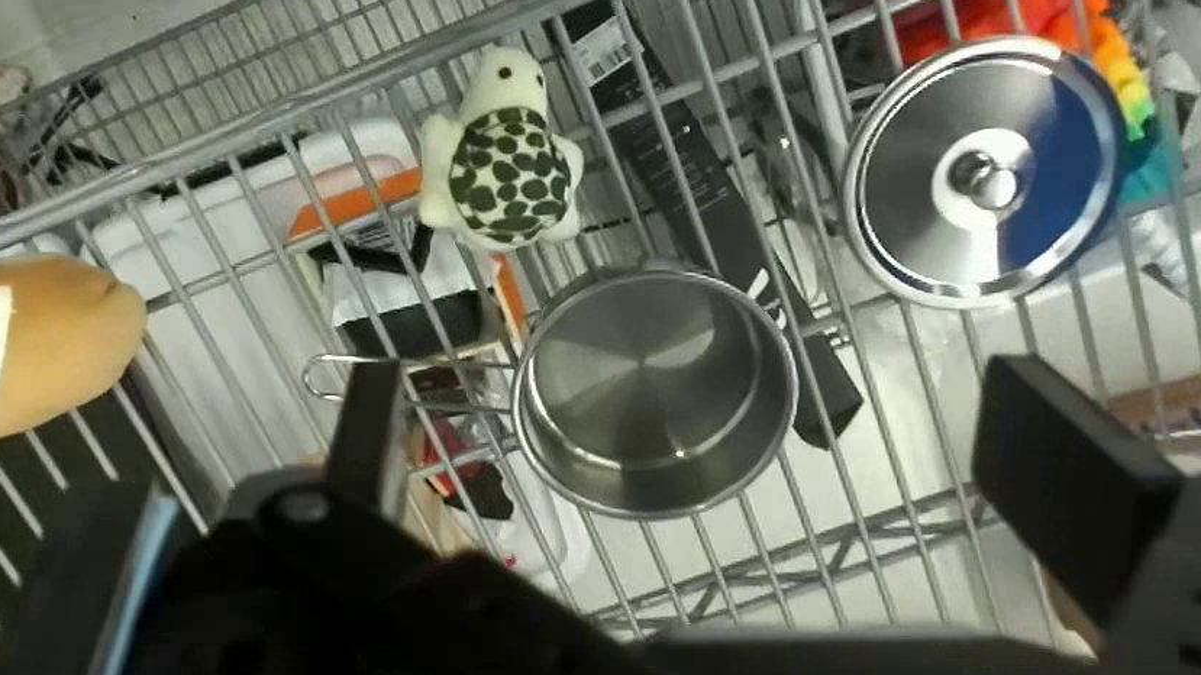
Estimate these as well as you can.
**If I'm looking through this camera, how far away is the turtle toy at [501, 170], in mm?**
Roughly 337 millimetres from the viewpoint.

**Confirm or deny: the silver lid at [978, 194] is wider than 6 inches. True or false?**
False

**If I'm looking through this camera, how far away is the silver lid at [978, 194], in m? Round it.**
That's 0.39 metres.

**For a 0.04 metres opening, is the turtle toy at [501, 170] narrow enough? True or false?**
False

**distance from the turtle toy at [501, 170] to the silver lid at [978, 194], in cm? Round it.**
Best guess: 18 centimetres.

